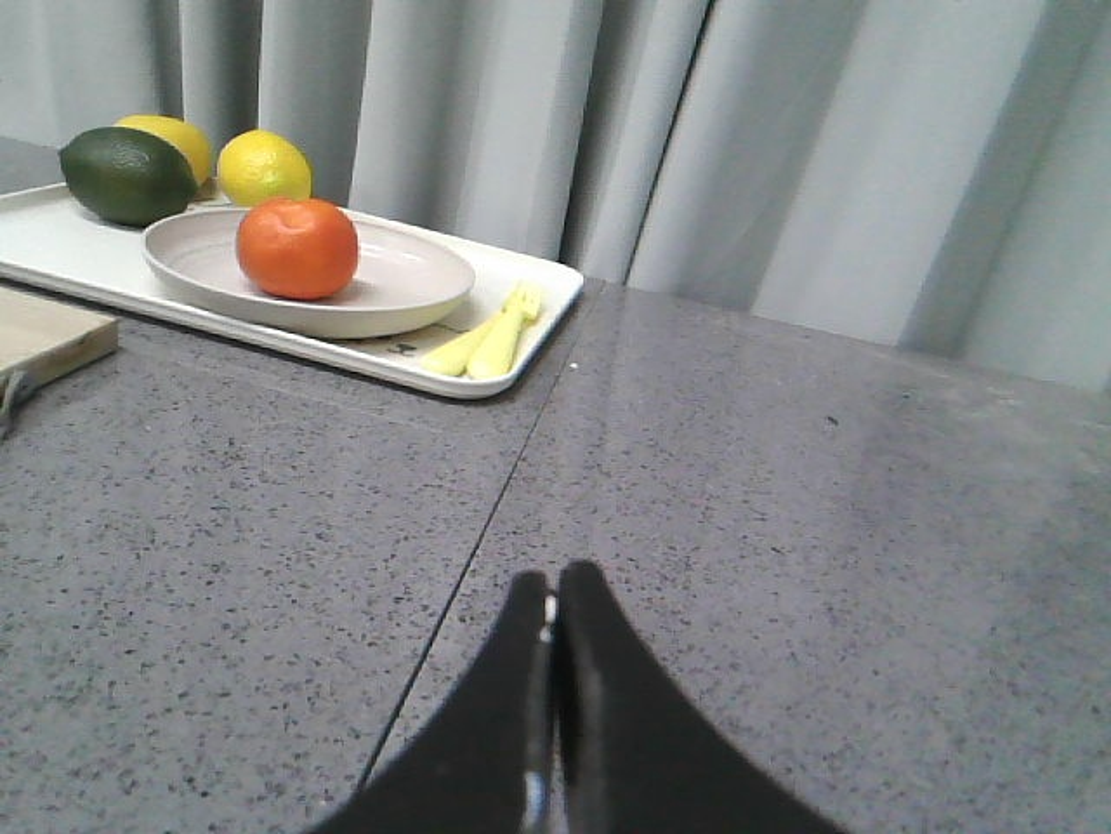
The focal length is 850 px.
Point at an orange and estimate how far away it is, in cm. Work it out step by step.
Pixel: (295, 244)
Edges: (236, 246), (357, 251)
Size in pixels = √((357 − 236)² + (251 − 246)²) = 121 px
True size ≈ 6.8 cm
Depth = focal length × true size / size in pixels = 850 × 6.8 / 121 = 47.8 cm
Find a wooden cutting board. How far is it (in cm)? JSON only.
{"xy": [47, 337], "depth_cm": 39.1}
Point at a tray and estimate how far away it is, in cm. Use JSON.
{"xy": [56, 247], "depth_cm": 54.2}
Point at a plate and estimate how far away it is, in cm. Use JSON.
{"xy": [410, 282], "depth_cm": 59.1}
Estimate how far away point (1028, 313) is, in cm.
66.7
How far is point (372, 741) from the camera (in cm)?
23.6
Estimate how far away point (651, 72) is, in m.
0.620
